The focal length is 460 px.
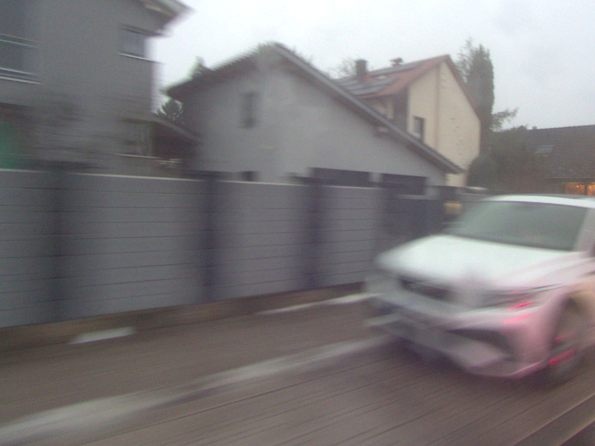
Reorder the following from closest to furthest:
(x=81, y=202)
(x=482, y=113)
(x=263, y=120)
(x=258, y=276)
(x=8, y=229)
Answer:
(x=8, y=229) → (x=81, y=202) → (x=258, y=276) → (x=263, y=120) → (x=482, y=113)

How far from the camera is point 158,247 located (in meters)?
5.12

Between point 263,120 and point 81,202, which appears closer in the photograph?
point 81,202

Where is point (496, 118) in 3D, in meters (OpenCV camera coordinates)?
(15.49, -7.83, 34.72)

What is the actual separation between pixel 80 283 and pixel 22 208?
831 millimetres

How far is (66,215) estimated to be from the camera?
459cm

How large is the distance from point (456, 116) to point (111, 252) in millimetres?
26839

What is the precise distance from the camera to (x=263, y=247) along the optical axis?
19.2 ft

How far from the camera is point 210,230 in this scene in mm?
5399

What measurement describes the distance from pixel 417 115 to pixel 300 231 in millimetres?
21625

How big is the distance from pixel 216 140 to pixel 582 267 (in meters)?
14.2

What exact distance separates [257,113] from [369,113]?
363 centimetres

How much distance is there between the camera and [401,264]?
4.41 metres

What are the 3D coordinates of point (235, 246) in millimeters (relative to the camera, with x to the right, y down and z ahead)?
(-723, 268, 5648)

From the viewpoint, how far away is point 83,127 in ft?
45.2

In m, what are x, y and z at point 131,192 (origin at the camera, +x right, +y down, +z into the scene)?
(-1.69, -0.31, 4.95)

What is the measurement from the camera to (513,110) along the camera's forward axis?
37.8 meters

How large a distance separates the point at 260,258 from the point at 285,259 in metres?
0.37

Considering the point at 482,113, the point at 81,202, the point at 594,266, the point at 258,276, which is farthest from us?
the point at 482,113

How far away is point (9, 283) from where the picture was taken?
14.3 ft

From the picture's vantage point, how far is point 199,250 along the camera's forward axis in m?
5.33

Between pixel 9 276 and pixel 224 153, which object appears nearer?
pixel 9 276

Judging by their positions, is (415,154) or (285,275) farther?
(415,154)
